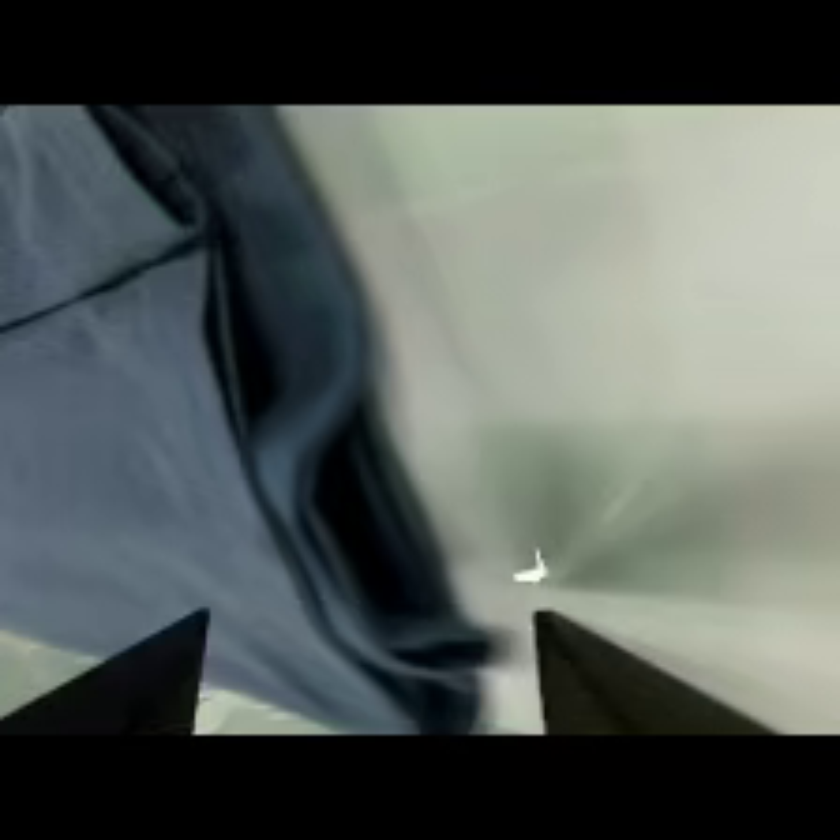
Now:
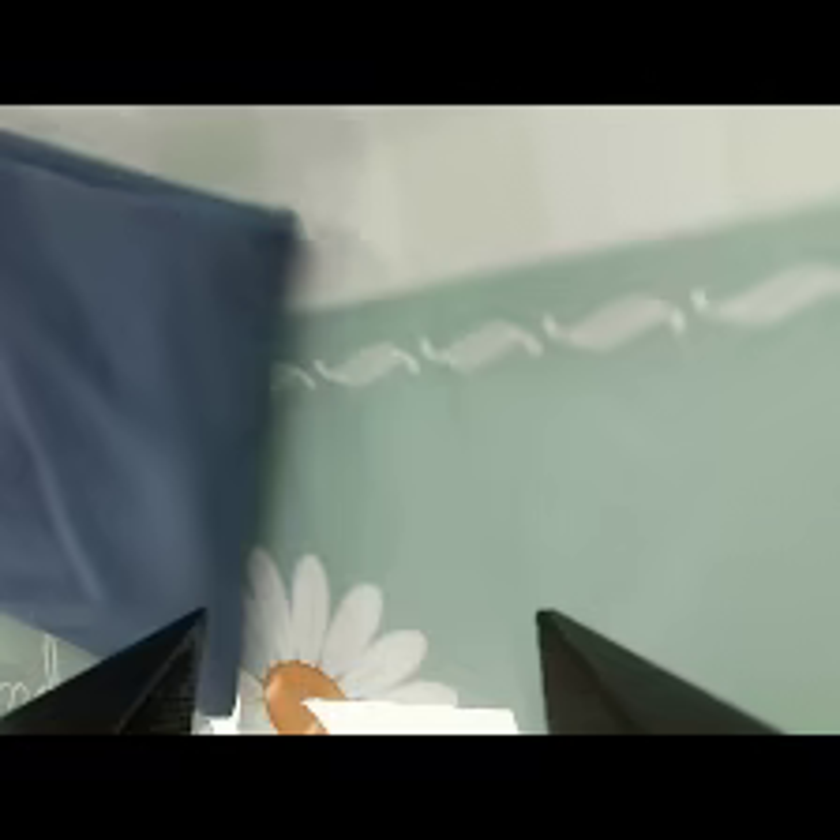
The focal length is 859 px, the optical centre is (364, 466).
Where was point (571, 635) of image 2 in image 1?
on the gripper
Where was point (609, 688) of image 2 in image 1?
on the gripper
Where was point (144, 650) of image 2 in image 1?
on the gripper
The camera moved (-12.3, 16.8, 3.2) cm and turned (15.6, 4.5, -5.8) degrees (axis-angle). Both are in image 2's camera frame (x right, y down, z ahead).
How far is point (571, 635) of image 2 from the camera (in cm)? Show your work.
Match in image 1: it moves with the camera, so can't triangulate
Depth by eye ≈ 17.7 cm
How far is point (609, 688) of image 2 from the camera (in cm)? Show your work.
Match in image 1: it moves with the camera, so can't triangulate
Depth by eye ≈ 15.4 cm
